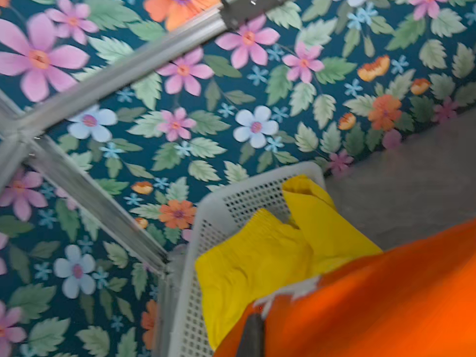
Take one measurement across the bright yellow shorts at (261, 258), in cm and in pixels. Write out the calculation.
True span: about 25.8 cm
Endpoints: (201, 294), (338, 213)
Apparent span = sqrt((338 - 201)^2 + (294 - 213)^2) = 159 px
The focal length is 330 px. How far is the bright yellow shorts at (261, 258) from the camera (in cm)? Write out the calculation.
Depth = focal length * true span / apparent span = 330 * 25.8 / 159 = 53.5 cm
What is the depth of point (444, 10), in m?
0.584
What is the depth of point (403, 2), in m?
0.566
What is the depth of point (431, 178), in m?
0.615
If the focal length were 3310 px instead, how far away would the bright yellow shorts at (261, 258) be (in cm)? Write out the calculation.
Depth = focal length * true span / apparent span = 3310 * 25.8 / 159 = 537.1 cm
